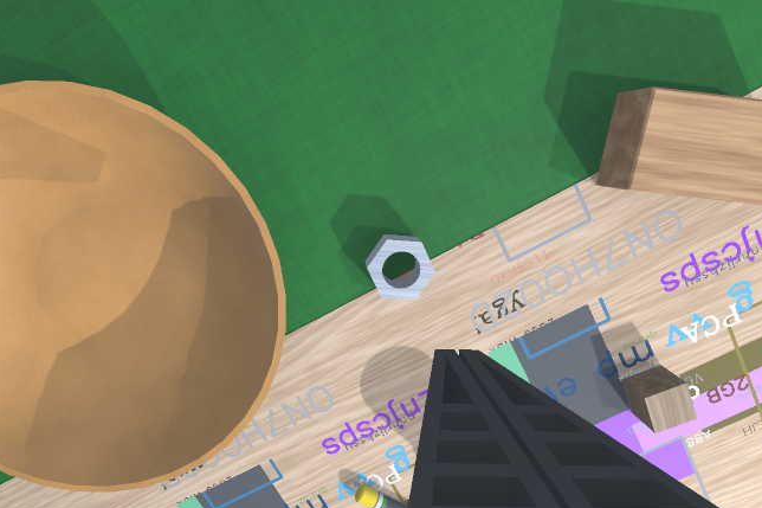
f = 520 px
- gripper approach distance the block seen at (702, 145) (metres): 0.108
- finger alignment to the block seen at (659, 398) (metres; count right and down as positive): 0.120, 0.066
- the nut along-axis offset from the gripper tips (metres): 0.123
- which closer to hand, pixel (288, 402) or pixel (693, 428): pixel (288, 402)
- sideways offset of the block seen at (702, 145) from fingertips (metres; positive means right): 0.114
